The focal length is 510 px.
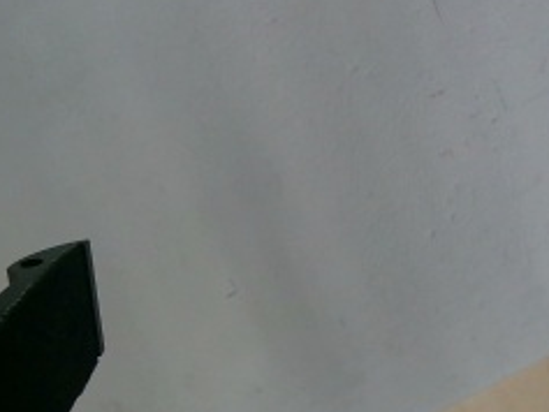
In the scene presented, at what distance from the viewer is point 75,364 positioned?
91mm

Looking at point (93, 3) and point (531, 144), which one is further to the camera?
point (531, 144)

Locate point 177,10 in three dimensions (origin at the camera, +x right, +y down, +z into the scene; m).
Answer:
(-0.041, -0.081, 0.213)

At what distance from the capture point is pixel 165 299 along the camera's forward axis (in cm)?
22.4

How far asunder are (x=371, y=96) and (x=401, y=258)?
7.5 cm

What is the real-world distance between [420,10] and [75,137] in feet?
0.52

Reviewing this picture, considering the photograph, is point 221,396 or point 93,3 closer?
point 93,3

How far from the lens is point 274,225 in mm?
226

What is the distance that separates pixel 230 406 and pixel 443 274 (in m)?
0.12

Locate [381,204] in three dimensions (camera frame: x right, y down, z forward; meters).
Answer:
(0.049, 0.000, 0.230)

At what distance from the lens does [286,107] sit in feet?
0.73

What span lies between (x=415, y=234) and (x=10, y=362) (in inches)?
7.60

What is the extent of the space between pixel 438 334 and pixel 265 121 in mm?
130

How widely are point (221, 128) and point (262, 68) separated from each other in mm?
31

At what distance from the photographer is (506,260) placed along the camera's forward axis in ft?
0.79

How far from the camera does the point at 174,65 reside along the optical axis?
21.5 cm

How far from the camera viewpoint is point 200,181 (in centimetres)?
22.1

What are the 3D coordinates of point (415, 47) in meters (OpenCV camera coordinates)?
(0.063, -0.070, 0.225)

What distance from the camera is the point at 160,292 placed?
0.22 metres

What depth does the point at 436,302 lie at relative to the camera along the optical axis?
238mm
